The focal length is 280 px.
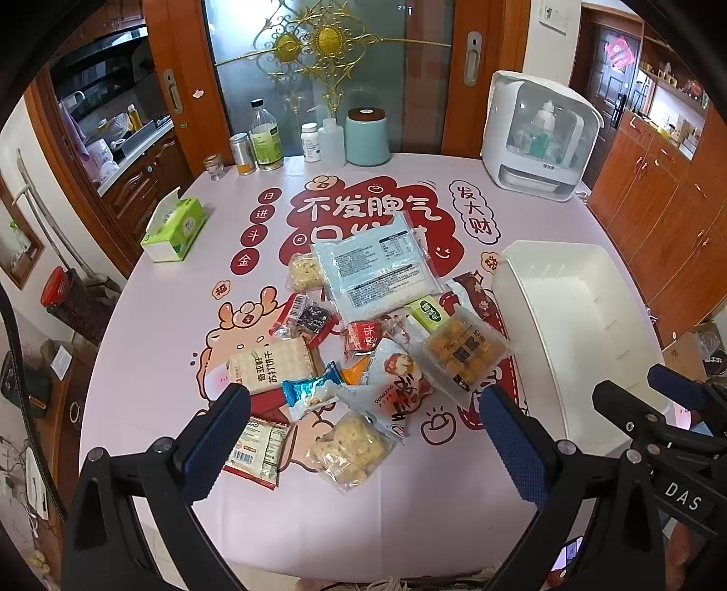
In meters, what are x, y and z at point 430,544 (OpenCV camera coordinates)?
(0.077, 0.266, 0.224)

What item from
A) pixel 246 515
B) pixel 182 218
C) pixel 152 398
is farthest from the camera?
pixel 182 218

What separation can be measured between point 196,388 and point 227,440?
31.7 cm

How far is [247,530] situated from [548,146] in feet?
2.90

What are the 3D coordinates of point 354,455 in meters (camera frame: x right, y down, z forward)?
(-0.008, 0.156, 0.267)

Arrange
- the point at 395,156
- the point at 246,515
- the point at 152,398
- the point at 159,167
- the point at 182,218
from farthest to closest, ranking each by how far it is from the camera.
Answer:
the point at 159,167
the point at 395,156
the point at 182,218
the point at 152,398
the point at 246,515

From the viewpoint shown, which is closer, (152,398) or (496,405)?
(496,405)

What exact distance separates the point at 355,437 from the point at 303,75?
76.8cm

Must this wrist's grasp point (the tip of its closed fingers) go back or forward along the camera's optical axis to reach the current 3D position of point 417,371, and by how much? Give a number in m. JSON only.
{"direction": "forward", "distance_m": 0.164}

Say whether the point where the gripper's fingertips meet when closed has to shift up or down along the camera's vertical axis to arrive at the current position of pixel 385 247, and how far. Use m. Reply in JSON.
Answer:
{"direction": "up", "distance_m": 0.117}

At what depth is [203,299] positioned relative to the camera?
0.42 m

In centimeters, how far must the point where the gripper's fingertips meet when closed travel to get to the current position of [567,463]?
9.7

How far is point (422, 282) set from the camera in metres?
0.38

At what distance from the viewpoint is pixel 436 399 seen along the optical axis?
1.066 ft

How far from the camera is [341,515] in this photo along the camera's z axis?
0.820ft

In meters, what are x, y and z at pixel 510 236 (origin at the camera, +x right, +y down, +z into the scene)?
(0.292, -0.140, 0.482)

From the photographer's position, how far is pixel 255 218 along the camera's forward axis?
525mm

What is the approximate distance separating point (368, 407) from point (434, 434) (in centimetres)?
10.0

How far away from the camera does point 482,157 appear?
2.020ft

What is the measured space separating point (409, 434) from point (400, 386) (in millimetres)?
77

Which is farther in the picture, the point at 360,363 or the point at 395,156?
the point at 395,156

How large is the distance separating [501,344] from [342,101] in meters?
0.67

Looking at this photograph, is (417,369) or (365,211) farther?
(365,211)

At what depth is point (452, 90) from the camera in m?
0.52

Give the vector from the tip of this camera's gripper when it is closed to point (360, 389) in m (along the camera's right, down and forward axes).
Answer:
(-0.001, 0.047, 0.142)

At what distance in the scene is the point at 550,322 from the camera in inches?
14.62

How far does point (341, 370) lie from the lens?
0.34 meters
